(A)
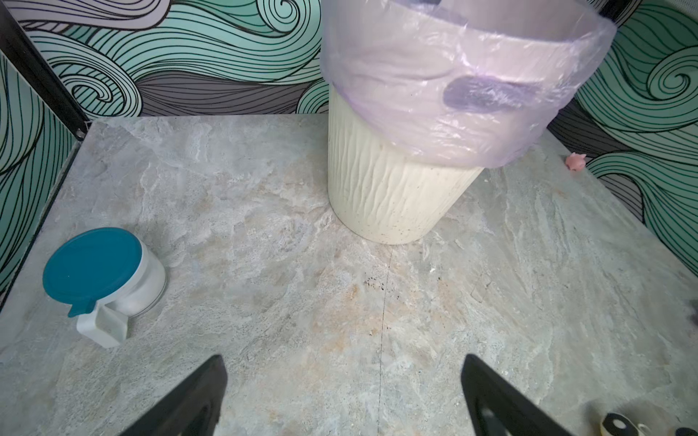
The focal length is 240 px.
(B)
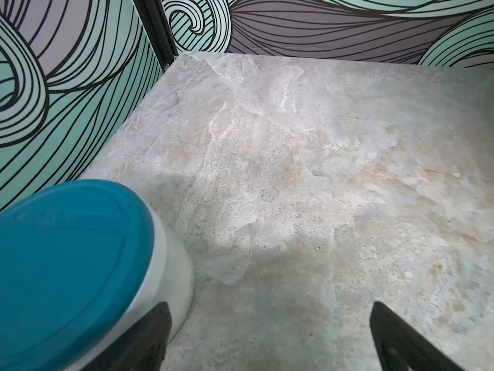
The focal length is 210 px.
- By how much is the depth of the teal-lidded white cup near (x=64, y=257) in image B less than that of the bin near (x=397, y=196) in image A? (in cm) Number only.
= 22.4
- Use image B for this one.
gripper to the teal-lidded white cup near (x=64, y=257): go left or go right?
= left
